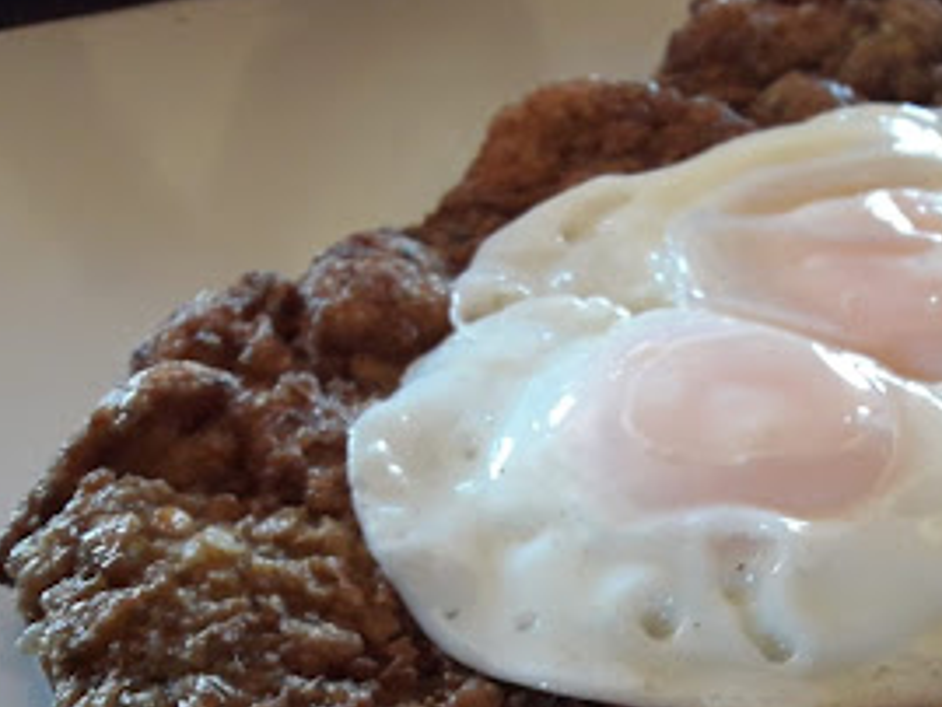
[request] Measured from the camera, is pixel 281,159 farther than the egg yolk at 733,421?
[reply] yes
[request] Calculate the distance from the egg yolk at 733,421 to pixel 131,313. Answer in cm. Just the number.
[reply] 11.3
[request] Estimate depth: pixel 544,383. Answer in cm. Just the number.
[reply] 38.9
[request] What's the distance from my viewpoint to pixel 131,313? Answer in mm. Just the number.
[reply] 432
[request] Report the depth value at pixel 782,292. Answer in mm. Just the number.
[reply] 407
